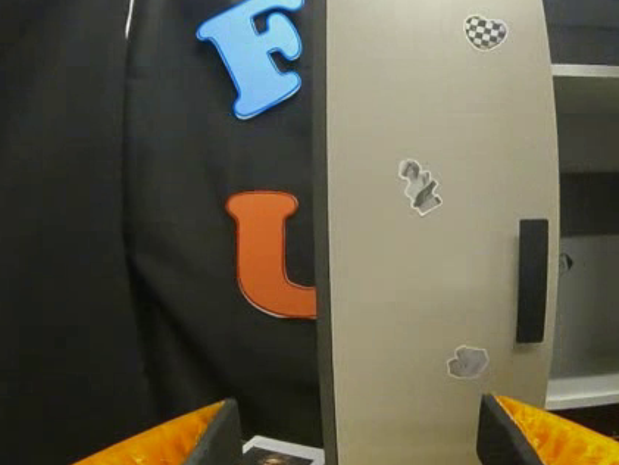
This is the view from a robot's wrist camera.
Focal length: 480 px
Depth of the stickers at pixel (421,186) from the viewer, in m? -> ~0.360m
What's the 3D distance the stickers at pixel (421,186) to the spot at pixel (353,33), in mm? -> ~155mm
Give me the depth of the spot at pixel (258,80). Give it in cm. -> ~81.4cm
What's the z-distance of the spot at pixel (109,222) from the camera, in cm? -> ~87.2cm
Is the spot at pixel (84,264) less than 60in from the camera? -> yes
